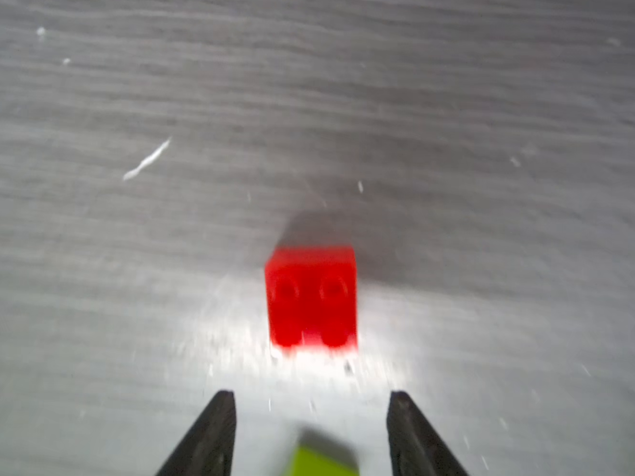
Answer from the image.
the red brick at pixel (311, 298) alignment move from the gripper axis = 0.2 inches to the left; 0.6 inches up.
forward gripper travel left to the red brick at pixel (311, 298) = 1.0 inches.
